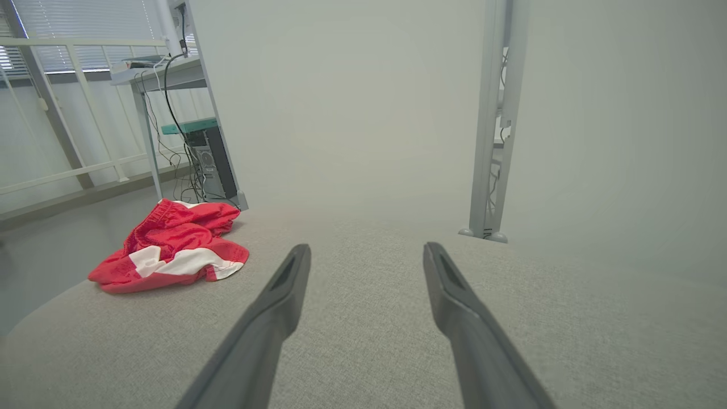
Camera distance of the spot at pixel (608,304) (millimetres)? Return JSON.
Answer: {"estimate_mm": 264}
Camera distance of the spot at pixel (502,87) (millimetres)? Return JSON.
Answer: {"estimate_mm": 555}
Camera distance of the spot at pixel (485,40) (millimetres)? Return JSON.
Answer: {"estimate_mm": 527}
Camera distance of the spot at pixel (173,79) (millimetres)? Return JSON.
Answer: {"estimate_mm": 1196}
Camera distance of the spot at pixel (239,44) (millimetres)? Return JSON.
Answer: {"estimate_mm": 853}
